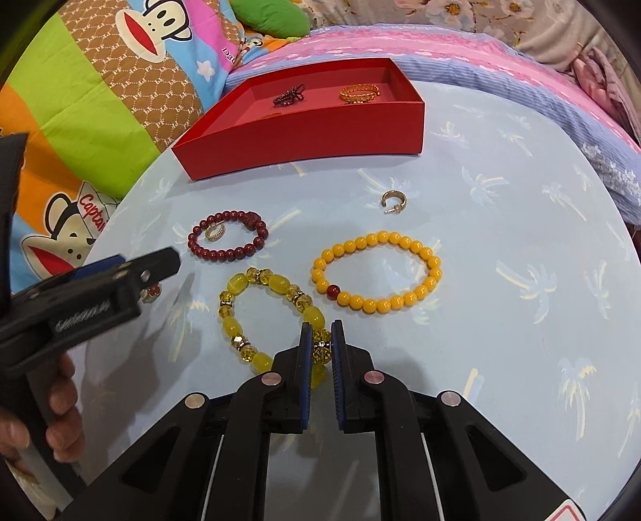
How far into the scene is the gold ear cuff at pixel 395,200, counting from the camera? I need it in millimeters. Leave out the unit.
168

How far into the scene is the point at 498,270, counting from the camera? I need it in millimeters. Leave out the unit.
125

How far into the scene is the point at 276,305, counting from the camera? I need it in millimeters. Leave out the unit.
143

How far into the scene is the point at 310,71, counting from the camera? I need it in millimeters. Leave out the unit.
306

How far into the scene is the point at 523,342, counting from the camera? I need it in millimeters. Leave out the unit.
100

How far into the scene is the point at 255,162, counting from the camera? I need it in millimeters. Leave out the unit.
214

